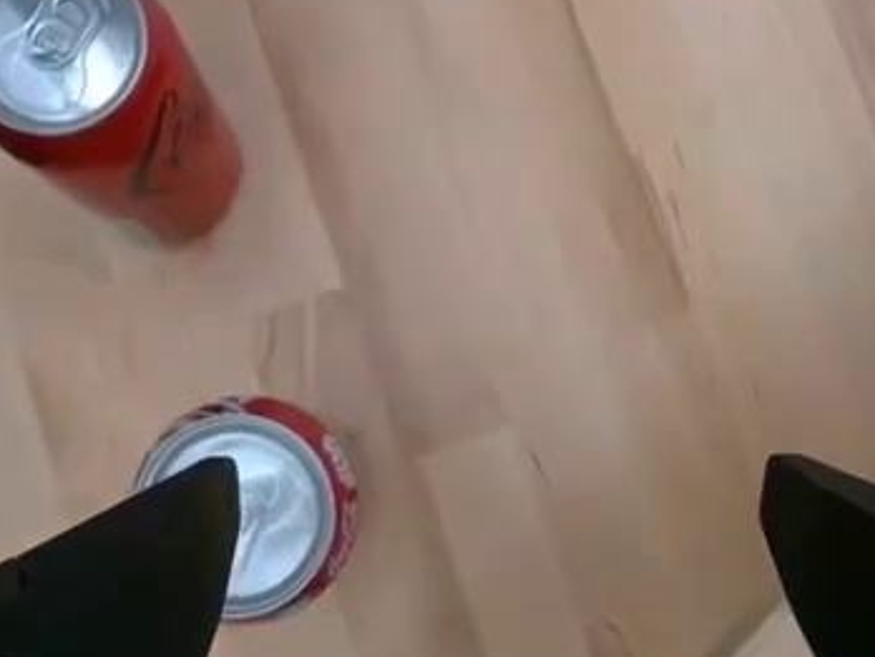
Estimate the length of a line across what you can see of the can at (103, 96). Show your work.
True size ≈ 6.0 cm
Edges: (51, 174), (163, 7)
Apparent size = √((163 − 51)² + (174 − 7)²) = 201 px
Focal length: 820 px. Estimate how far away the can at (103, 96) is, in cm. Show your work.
Depth = focal length × true size / apparent size = 820 × 6.0 / 201 = 24.5 cm
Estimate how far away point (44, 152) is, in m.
0.236
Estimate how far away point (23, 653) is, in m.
0.061
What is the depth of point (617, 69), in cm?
36.7
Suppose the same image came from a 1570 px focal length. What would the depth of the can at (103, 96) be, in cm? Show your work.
Depth = focal length × true size / apparent size = 1570 × 6.0 / 201 = 46.9 cm
